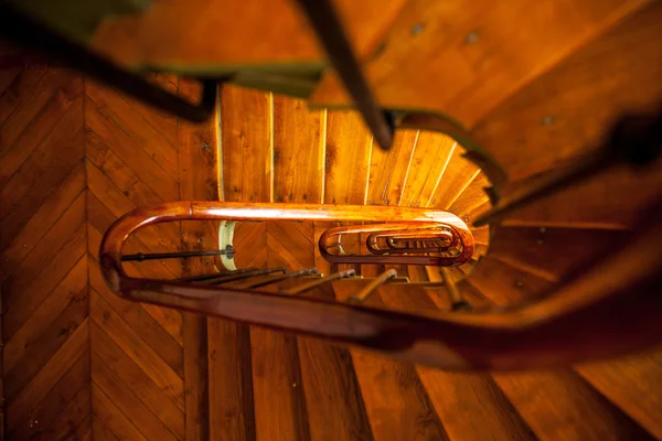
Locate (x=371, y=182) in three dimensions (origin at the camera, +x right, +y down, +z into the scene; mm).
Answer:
(317, -300, 2854)

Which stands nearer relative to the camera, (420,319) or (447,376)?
(420,319)

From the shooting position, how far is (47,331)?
2.19m

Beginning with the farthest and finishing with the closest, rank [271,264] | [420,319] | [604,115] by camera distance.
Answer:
[271,264]
[604,115]
[420,319]

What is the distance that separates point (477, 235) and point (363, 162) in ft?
6.91

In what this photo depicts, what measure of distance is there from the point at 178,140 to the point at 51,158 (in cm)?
74

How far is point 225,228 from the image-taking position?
2.04 metres

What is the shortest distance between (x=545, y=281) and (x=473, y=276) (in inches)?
12.1

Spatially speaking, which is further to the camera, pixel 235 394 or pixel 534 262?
pixel 235 394

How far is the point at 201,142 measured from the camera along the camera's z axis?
227cm

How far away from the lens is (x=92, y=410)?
2184 mm

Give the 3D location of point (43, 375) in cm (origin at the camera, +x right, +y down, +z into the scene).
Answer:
(-174, 94, 219)

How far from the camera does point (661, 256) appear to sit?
1.53 ft

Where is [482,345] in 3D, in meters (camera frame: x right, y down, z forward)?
(0.24, 0.19, 0.56)

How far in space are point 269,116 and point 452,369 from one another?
196cm

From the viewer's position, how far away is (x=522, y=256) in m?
1.22

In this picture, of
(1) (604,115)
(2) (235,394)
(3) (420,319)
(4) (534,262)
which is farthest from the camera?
(2) (235,394)

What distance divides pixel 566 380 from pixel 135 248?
2.28 metres

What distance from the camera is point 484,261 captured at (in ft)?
4.50

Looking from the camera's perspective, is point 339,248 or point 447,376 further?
point 339,248

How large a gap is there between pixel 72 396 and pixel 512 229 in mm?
2599

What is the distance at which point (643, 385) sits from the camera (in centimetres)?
95

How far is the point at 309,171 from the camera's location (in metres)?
2.57
